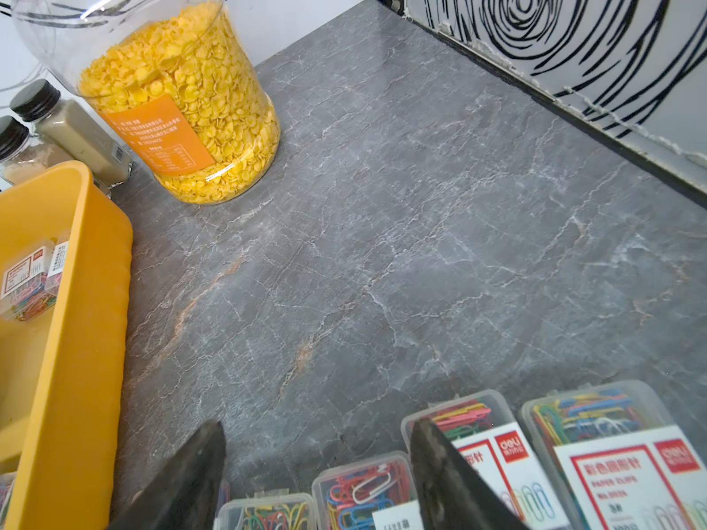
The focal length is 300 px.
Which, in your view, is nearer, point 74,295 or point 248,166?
point 74,295

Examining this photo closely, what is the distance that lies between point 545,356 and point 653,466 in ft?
0.180

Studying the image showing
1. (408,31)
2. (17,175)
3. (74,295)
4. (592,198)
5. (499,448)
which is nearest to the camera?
(499,448)

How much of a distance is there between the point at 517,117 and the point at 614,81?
85 millimetres

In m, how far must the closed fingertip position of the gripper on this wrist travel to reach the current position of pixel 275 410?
0.108

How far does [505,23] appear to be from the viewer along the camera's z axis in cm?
32.9

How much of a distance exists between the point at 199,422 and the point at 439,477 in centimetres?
17.8

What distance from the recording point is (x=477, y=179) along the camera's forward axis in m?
0.241

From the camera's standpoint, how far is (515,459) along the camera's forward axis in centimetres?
14.0

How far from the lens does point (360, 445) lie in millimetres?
173

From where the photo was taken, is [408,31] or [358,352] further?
[408,31]

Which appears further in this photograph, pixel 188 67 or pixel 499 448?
pixel 188 67

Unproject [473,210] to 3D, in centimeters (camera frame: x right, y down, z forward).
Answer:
(8.5, -3.7, 22.9)

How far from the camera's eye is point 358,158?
10.78 inches

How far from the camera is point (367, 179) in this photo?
10.25 inches

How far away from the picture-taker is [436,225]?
22.9cm

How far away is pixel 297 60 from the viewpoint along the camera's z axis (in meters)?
0.368

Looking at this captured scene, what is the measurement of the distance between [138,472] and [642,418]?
27.8 centimetres

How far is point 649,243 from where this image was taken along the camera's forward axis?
0.199 metres

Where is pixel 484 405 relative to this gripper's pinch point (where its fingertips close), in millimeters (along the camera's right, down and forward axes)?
(74, 13, 60)

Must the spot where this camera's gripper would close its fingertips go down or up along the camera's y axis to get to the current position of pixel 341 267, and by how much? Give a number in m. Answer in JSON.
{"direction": "up", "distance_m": 0.049}

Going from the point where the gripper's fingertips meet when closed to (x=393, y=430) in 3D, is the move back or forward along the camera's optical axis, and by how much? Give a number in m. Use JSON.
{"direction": "forward", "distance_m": 0.080}

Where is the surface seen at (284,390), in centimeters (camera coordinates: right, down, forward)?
(-4.7, 7.8, 19.2)

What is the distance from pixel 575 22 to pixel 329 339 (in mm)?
318

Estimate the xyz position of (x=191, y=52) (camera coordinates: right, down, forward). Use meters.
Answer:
(-0.110, -0.133, 0.187)

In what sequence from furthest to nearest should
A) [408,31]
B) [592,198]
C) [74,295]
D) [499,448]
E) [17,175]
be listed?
[408,31], [17,175], [592,198], [74,295], [499,448]

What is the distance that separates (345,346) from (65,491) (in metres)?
0.171
